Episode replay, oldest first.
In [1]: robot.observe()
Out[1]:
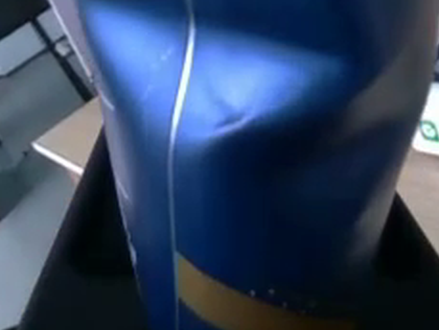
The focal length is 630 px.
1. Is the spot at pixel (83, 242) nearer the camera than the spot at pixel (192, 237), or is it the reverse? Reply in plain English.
The spot at pixel (192, 237) is in front.
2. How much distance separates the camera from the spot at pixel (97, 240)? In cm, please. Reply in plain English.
Somewhere near 8.4 centimeters.
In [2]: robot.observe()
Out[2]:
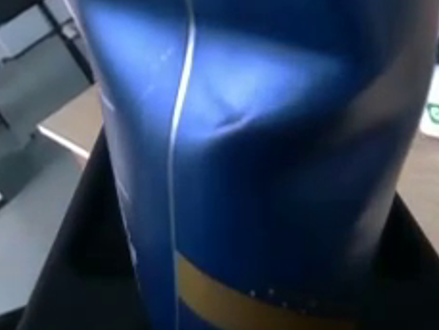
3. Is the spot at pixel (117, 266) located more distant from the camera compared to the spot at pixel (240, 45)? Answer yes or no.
Yes.
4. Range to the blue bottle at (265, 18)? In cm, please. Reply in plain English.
4.8 centimeters or so.
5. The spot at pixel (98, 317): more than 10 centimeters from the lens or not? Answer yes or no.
No.
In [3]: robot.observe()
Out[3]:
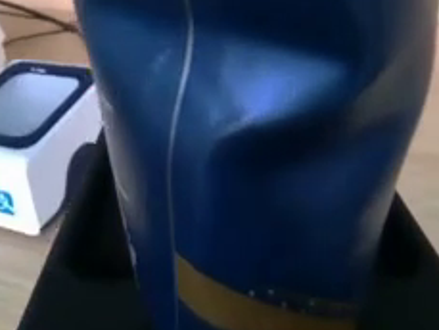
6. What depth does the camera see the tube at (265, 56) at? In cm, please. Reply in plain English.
Maybe 5.0 centimeters.
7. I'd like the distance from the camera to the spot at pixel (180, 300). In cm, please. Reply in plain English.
6.5 centimeters.
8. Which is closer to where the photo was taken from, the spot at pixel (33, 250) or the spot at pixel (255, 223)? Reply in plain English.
The spot at pixel (255, 223) is closer.
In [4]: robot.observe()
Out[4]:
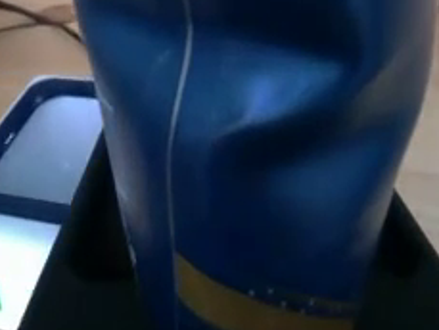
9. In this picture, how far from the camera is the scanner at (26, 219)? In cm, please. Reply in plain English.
24.2 centimeters or so.
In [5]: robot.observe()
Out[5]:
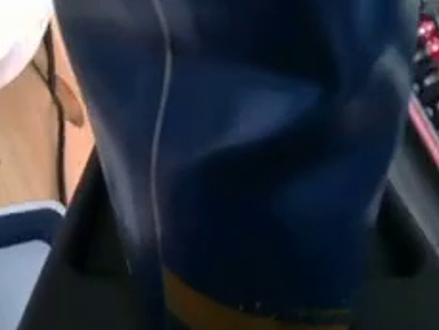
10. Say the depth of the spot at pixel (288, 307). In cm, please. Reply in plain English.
I'd say 6.5 centimeters.
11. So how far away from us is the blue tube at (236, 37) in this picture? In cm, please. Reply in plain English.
About 5.0 centimeters from the camera.
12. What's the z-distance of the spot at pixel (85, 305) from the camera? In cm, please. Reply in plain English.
About 7.5 centimeters.
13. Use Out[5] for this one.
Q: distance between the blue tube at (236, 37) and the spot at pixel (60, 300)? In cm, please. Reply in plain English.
It's about 4.3 centimeters.
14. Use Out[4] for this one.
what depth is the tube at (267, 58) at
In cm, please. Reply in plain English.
Maybe 5.1 centimeters.
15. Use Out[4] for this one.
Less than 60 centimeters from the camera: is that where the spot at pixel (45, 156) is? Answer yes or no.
Yes.
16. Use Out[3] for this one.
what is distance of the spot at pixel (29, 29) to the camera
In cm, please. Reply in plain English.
It's 70.0 centimeters away.
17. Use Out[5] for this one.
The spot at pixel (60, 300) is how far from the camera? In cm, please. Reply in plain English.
That's 7.6 centimeters.
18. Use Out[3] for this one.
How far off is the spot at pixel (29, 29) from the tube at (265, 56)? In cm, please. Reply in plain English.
Approximately 70.3 centimeters.
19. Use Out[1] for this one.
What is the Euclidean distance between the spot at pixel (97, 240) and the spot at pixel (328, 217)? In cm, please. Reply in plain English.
approx 3.6 centimeters
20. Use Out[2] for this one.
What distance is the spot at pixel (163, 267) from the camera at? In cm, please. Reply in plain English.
Maybe 6.3 centimeters.
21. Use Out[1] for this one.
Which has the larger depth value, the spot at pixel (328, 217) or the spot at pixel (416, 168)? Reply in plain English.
The spot at pixel (416, 168) lies farther out.
